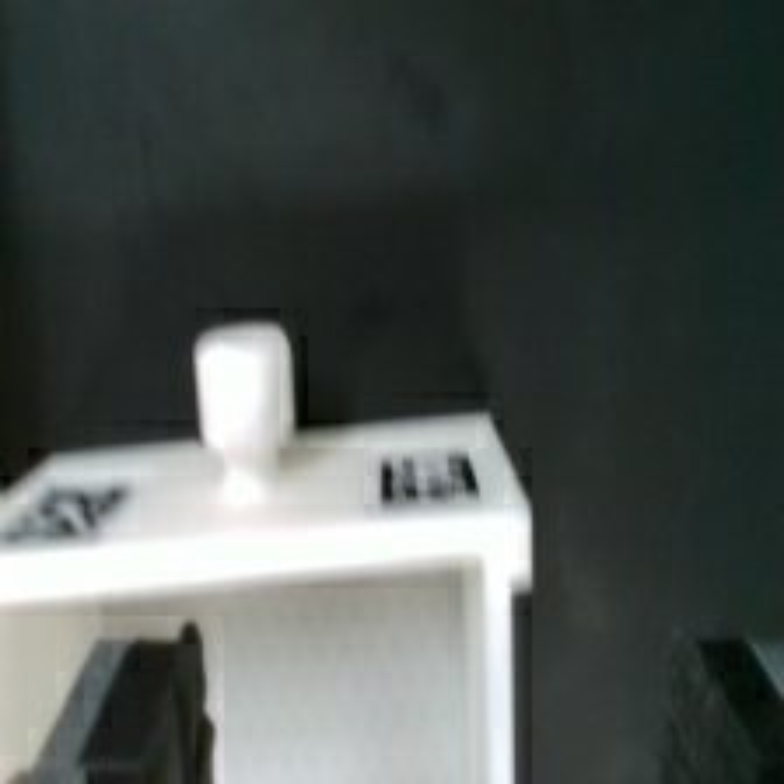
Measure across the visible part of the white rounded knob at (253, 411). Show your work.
Physical size ≈ 1.7 cm
Opposite edges: (201, 411), (292, 411)
Apparent size = 292 - 201 = 91 px
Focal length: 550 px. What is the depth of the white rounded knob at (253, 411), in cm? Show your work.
Depth = focal length · physical size / apparent size = 550 · 1.7 / 91 = 10.3 cm
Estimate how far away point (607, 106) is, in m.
0.133
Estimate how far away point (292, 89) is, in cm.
13.1
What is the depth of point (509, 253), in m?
0.137
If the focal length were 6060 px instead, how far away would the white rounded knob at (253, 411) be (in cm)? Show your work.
Depth = focal length · physical size / apparent size = 6060 · 1.7 / 91 = 113.2 cm
